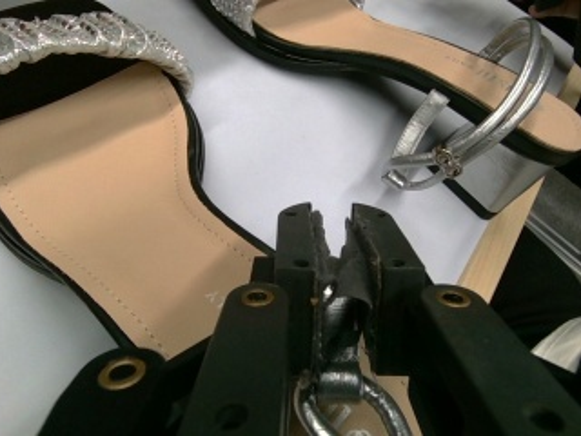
**Does the spot at pixel (427, 91) or the spot at pixel (371, 238) sit farther from the camera?**
spot at pixel (427, 91)

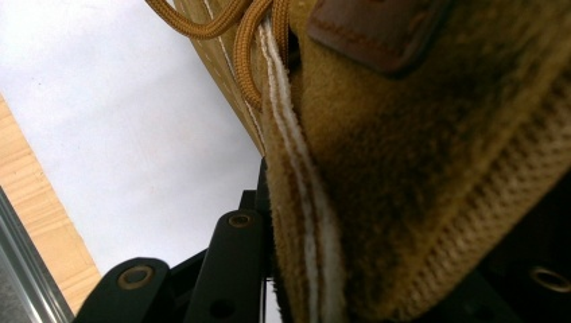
**Does the spot at pixel (109, 100) or the spot at pixel (72, 271) sit farther from the camera?**
spot at pixel (72, 271)

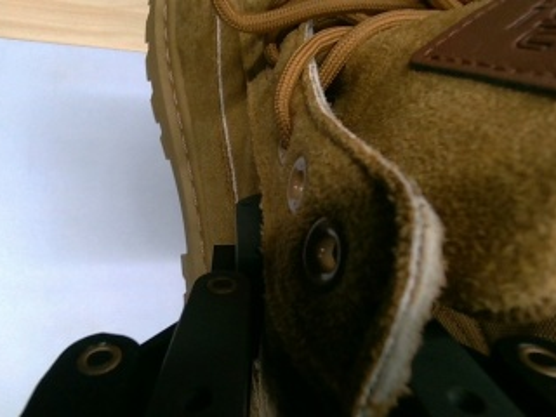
**Does the spot at pixel (324, 129) or the spot at pixel (47, 212) sit farther from the camera?**
spot at pixel (47, 212)

